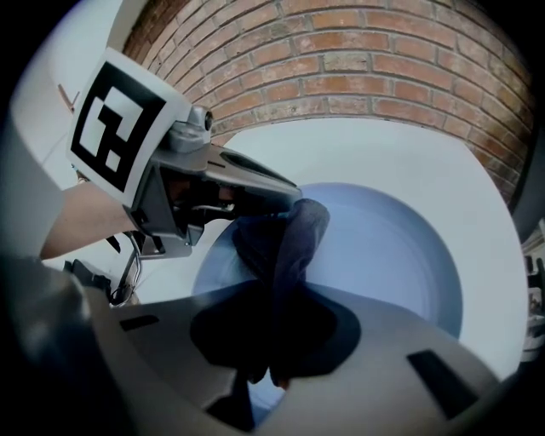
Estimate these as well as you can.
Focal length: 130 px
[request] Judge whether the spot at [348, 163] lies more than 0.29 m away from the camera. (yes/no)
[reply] No.
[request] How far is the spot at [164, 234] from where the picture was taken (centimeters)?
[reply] That's 7.2 cm.
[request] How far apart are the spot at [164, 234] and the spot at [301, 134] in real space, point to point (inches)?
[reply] I'd say 13.7 in.
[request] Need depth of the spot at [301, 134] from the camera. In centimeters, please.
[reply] That's 29.3 cm.
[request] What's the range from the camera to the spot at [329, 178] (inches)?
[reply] Looks like 7.5 in.
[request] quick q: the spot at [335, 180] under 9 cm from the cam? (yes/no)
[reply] No.
